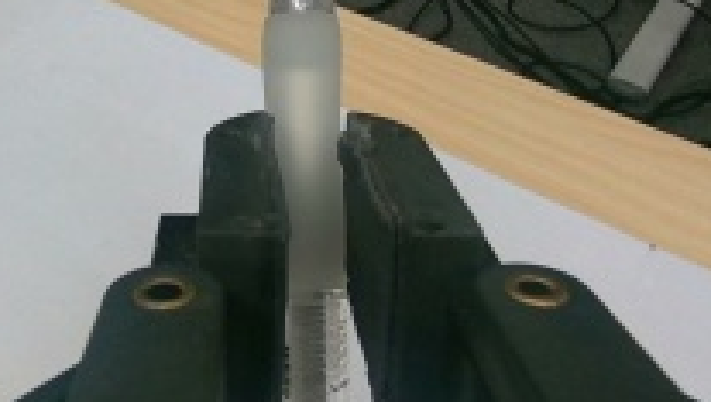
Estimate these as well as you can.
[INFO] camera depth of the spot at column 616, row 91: 136 centimeters
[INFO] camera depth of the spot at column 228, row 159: 9 centimeters
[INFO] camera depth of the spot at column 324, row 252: 11 centimeters
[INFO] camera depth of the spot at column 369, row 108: 42 centimeters
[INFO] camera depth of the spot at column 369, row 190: 9 centimeters
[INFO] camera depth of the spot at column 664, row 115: 135 centimeters
